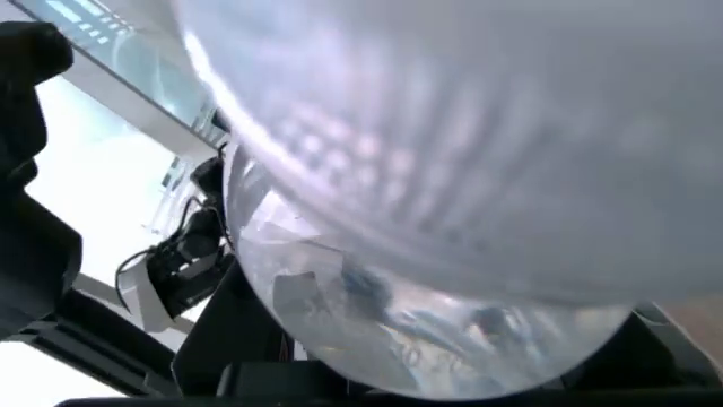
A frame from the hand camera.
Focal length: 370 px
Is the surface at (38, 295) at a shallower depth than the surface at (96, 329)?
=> Yep
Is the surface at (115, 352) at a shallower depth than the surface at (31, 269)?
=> Nope
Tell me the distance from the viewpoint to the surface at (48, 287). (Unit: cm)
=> 24.3 cm
